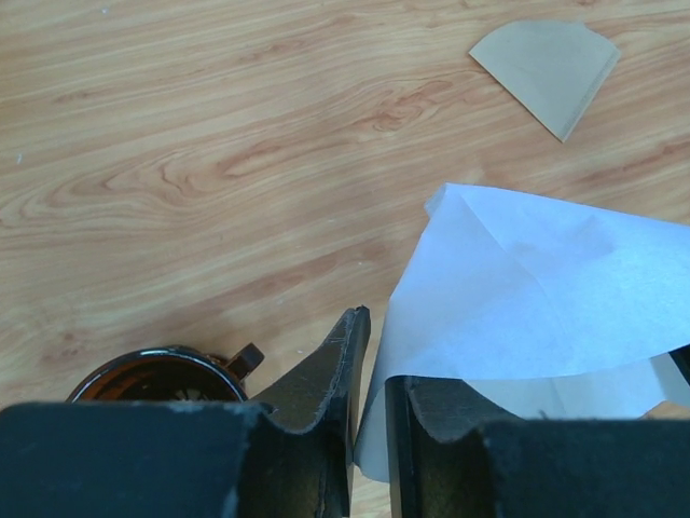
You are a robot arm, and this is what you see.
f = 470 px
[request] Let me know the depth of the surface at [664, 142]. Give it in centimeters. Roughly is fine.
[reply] 43 cm
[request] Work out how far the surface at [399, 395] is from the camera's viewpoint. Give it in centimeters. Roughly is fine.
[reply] 8 cm
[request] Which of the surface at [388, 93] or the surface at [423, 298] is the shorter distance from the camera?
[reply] The surface at [423, 298]
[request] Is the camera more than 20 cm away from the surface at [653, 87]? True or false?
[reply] True
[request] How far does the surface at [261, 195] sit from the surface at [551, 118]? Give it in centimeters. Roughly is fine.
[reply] 27 cm
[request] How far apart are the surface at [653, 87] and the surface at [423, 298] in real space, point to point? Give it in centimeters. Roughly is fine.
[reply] 45 cm
